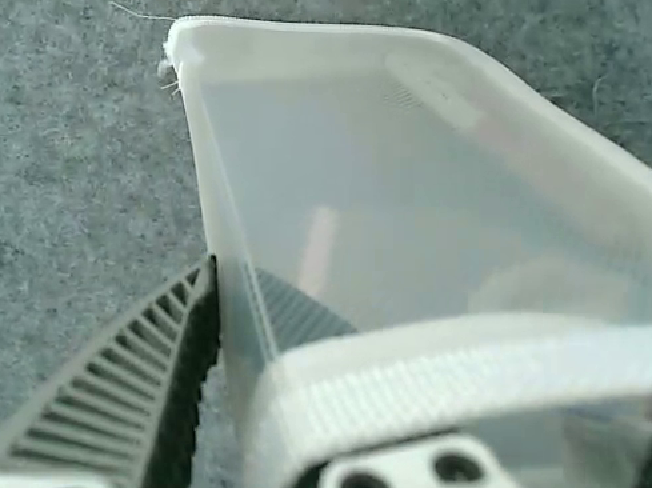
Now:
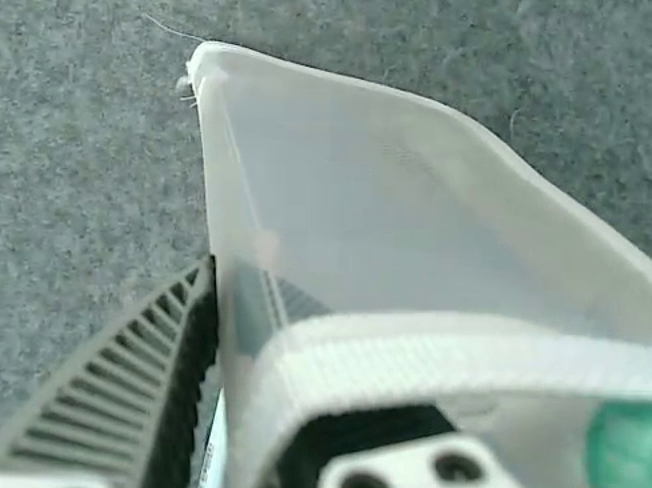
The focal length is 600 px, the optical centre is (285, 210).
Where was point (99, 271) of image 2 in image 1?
[173, 253]
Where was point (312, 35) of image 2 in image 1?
[382, 6]
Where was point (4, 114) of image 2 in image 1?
[76, 99]
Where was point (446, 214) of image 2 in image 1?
[527, 190]
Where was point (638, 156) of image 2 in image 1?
out of view
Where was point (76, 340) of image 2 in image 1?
hidden
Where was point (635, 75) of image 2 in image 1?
out of view
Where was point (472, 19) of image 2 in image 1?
out of view
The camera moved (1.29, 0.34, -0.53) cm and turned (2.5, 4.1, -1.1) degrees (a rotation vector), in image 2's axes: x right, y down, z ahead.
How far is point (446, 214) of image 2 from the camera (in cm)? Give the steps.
Same point in image 1: (527, 190)
Lens distortion: small
Without the rotation = (527, 190) rotated by (-2.5, -4.1, 1.1) degrees = (478, 220)
Parallax in x = 478 - 446 = 32 px
Pixels from centre = 478 - 285 = 193 px
Depth = (focal length * move right - pixels from centre * move ahead) / parallax = (600 * 1.29 - 193 * (-0.53)) / 32 = (774 - (-102.29)) / 32 = 876.29 / 32 = 27.4 cm
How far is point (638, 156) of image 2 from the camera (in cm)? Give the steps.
Same point in image 1: out of view, so can't triangulate
Depth: about 32.1 cm
